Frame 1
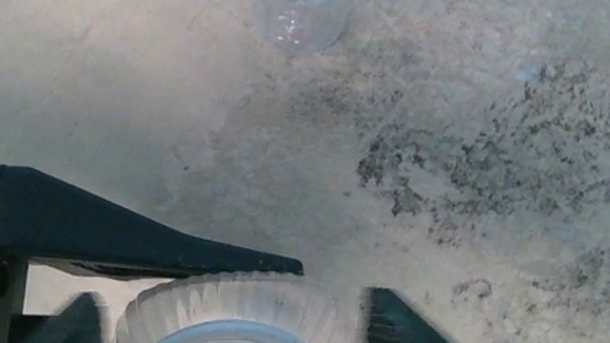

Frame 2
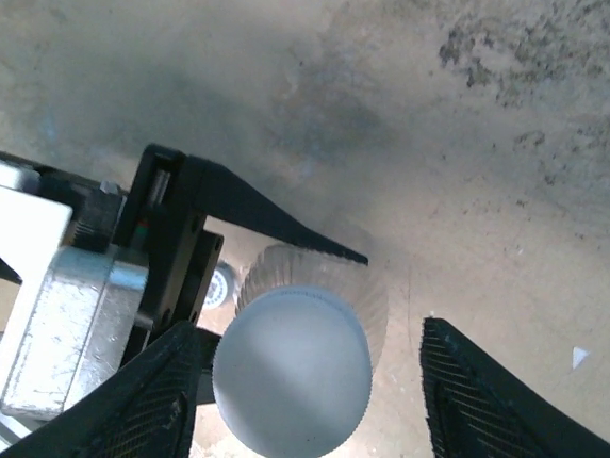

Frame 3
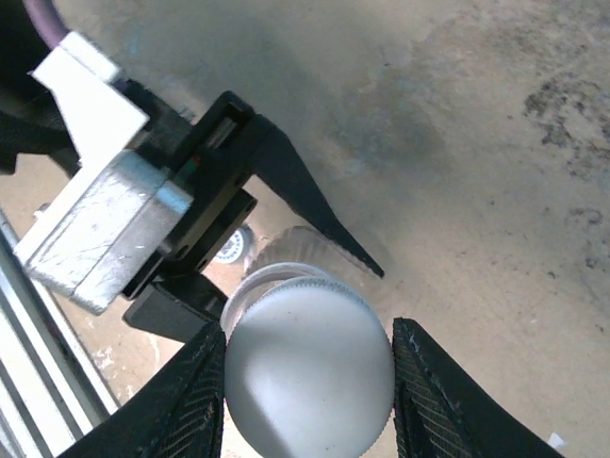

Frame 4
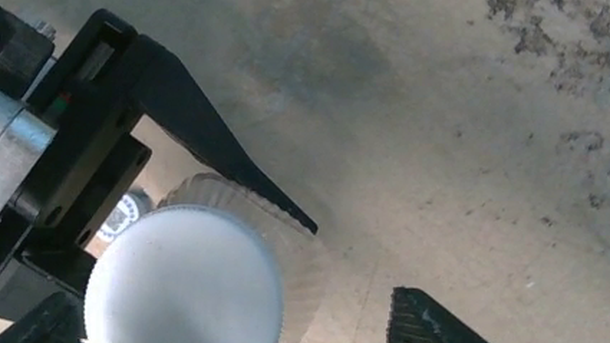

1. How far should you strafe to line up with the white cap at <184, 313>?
10 millimetres left or so.
